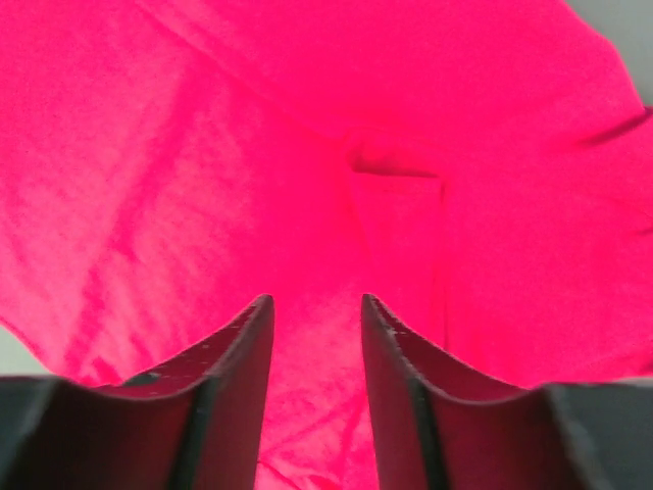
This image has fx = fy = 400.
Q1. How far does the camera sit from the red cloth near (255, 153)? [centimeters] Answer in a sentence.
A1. I'd say 20.1 centimetres.

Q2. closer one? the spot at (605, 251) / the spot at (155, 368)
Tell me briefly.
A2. The spot at (155, 368), by the look of it.

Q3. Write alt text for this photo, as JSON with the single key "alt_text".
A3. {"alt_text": "Two dark gripper fingers above a bright pink-red piece of fabric with a small fold near the middle, on a grey surface."}

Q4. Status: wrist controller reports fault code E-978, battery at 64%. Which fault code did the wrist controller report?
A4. Fault code E-978

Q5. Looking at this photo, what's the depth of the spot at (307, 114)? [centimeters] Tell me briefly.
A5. Estimated at 19.1 centimetres.

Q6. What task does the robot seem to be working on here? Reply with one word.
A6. Folding

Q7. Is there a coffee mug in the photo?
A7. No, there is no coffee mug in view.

